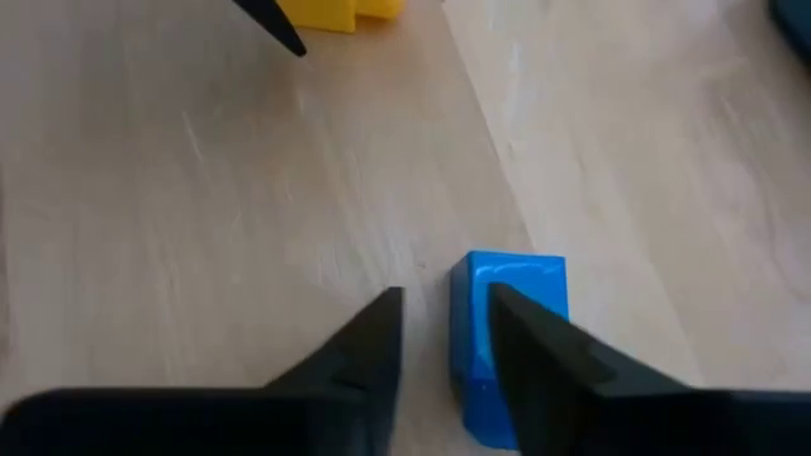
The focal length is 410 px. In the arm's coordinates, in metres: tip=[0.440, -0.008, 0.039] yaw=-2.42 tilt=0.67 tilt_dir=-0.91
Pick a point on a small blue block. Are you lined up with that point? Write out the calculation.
Small blue block: at (534, 272)
Where the gripper would land if lowered straight down: (432, 317)
Gap right in the picture: about 0.026 m
Gap up in the picture: about 0.009 m
Picture right, in the arm's axes = (cos(yaw), sin(yaw)) = (cos(-2.42), sin(-2.42)) = (-0.751, -0.661)
Picture up, in the arm's axes = (-sin(yaw), cos(yaw)) = (0.661, -0.751)
Move = gap right * picture right + gap up * picture up = 0.026 * (-0.751, -0.661) + 0.009 * (0.661, -0.751) = (-0.014, -0.024) m
Goal = tip + move = (0.440, -0.008) + (-0.014, -0.024) = (0.426, -0.032) m
Distance to move = sqrt((-0.014)^2 + (-0.024)^2) = 0.028 m
Lined up (within 0.02 m)? 0.028 >= 0.02, so no
